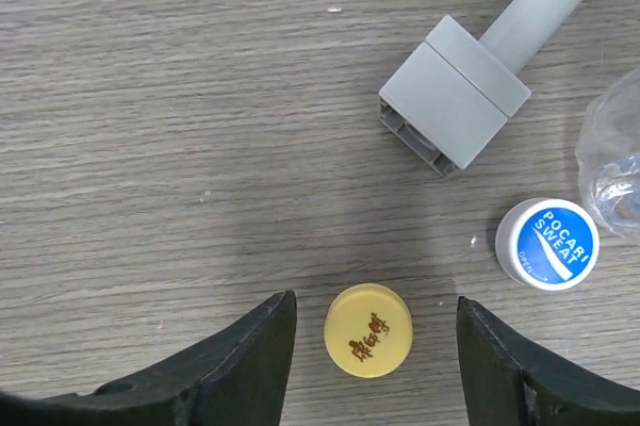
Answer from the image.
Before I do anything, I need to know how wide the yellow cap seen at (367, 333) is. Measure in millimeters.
30 mm
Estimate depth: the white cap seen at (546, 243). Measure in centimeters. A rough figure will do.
14 cm
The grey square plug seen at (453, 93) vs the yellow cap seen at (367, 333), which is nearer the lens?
the grey square plug
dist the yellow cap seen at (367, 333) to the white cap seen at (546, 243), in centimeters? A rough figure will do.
6 cm
